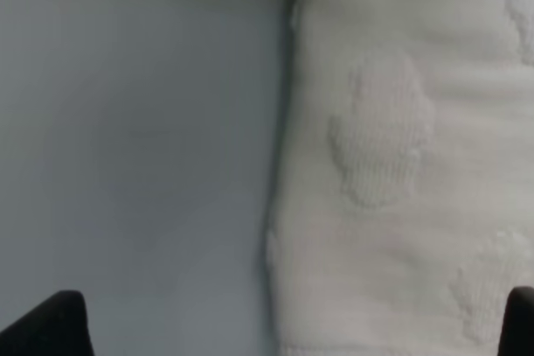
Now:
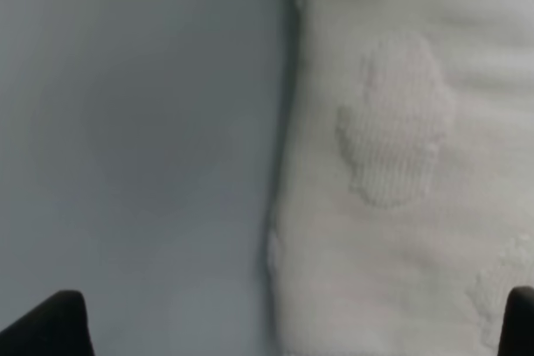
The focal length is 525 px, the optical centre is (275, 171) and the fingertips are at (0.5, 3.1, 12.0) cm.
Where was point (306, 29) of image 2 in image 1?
[299, 46]
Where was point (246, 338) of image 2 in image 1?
[246, 333]
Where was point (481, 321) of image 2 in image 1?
[463, 313]
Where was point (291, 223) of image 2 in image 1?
[287, 223]
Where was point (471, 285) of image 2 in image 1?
[453, 280]
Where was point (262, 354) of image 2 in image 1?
[261, 349]
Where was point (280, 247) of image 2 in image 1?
[278, 247]
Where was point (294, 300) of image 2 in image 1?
[290, 296]
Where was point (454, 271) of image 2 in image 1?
[437, 267]
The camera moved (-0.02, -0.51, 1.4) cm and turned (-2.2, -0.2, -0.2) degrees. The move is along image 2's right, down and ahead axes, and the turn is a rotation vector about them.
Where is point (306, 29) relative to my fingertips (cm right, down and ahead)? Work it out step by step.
Match in image 1: (299, 46)
Lens distortion: small
Without the rotation = (299, 46) rotated by (2.2, 0.2, 0.2) degrees = (302, 25)
Shift in x = 302 - 306 = -4 px, too small to triangulate
Depth ≈ 15.1 cm
Right of the camera = (x - centre x) · depth / focal length = (306 - 275) · 15.1 / 525 = 0.9 cm
Down from the camera = (y - centre y) · depth / focal length = (29 - 171) · 15.1 / 525 = -4.1 cm
Offset = (right, down, depth) - fingertips = (0.9, -4.1, 15.1) - (0.5, 3.1, 12.0) = (0.4, -7.2, 3.1) cm
Between the fingers? no
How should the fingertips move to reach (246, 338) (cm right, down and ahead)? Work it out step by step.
Match in image 1: (246, 333)
Lens distortion: small
Without the rotation = (246, 333) rotated by (2.2, 0.2, 0.2) degrees = (248, 311)
Shift in y = 311 - 338 = -27 px
Pixels from centre = 311 - 171 = 140 px
Depth = (focal length · move down - pixels from centre · move ahead) / shift = (525 · (-0.51) - 140 · 1.4) / (-27) = (-267.75 - 196) / (-27) = -463.75 / (-27) = 17.2 cm
Right of the camera = (x - centre x) · depth / focal length = (246 - 275) · 17.2 / 525 = -1.0 cm
Down from the camera = (y - centre y) · depth / focal length = (338 - 171) · 17.2 / 525 = 5.5 cm
Offset = (right, down, depth) - fingertips = (-1.0, 5.5, 17.2) - (0.5, 3.1, 12.0) = (-1.5, 2.4, 5.2) cm
Between the fingers? no
